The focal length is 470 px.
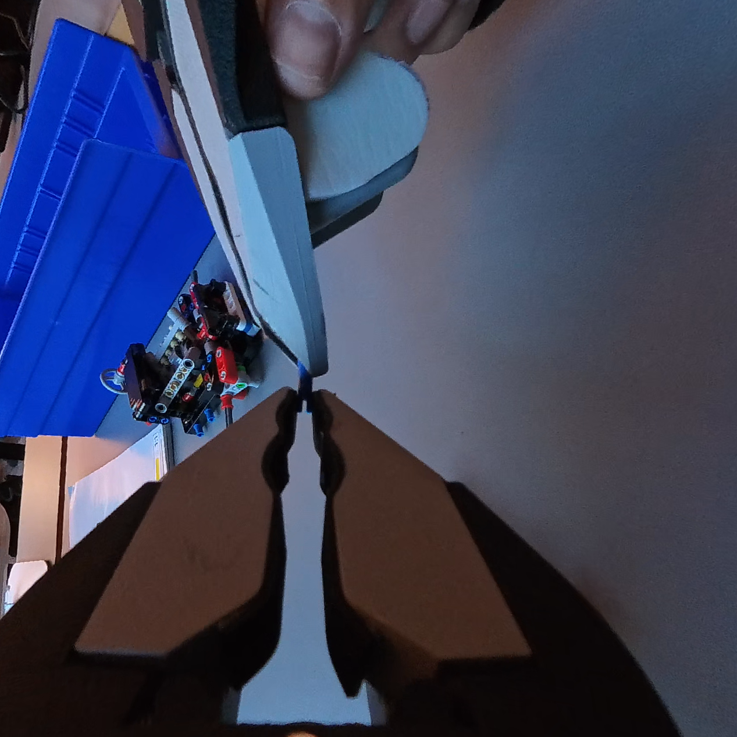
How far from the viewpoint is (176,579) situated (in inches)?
2.63

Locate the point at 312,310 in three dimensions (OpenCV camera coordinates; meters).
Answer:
(-0.017, -0.015, 0.134)

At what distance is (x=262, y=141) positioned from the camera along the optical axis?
11.6 cm

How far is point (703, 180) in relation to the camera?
0.534 ft

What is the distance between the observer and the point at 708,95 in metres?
0.17

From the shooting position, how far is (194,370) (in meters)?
0.30

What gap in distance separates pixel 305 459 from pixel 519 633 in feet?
0.59

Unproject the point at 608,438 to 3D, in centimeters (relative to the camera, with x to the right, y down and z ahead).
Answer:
(7.4, 2.4, 15.7)

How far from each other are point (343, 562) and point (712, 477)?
11.6cm

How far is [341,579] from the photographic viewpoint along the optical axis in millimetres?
71

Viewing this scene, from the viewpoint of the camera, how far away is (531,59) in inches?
8.41

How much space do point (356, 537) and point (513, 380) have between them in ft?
0.39

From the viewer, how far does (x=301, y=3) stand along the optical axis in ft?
0.38

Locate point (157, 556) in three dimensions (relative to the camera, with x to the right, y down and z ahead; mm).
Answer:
(-35, 32, 71)

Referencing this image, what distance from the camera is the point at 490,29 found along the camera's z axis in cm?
23.0

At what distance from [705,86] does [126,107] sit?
438 mm

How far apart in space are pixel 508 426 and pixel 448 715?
130 mm
